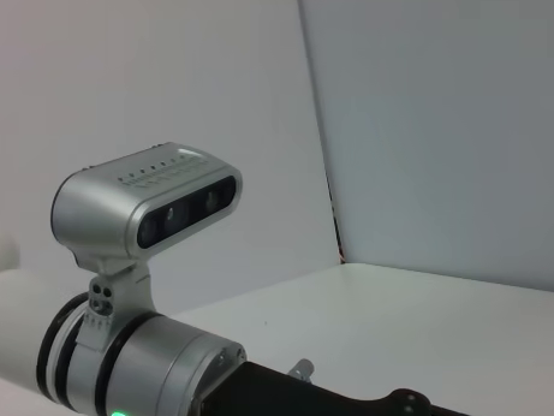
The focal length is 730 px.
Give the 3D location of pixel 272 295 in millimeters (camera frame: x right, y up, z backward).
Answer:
(-6, -104, -865)

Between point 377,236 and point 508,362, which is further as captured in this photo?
point 377,236

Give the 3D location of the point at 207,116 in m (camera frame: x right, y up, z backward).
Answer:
(-0.081, 0.107, -0.854)

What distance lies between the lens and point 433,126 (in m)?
0.749

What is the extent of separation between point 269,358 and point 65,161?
31.9 centimetres

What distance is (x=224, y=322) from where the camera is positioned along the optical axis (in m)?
0.782

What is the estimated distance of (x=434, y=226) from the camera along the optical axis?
0.789m

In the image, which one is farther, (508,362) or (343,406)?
(508,362)

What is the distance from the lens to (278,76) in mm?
894

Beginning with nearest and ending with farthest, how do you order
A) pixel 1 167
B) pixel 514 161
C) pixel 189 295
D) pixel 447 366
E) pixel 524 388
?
pixel 524 388, pixel 447 366, pixel 514 161, pixel 1 167, pixel 189 295

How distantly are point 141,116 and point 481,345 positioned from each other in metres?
0.449

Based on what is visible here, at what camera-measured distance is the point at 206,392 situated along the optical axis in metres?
0.318

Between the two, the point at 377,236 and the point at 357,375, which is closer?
the point at 357,375

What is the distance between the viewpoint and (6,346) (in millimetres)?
353

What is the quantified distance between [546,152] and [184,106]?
403 mm

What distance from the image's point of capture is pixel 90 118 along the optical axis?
31.17 inches

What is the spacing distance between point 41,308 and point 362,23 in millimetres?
549

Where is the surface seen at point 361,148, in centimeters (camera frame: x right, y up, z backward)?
(10.0, 7.1, -86.6)

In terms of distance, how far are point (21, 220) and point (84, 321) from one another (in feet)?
1.524

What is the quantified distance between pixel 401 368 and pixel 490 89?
0.913 ft

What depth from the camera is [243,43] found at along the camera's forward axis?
87.0cm

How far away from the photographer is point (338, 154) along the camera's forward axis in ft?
2.982

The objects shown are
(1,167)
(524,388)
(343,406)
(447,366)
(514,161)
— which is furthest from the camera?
(1,167)
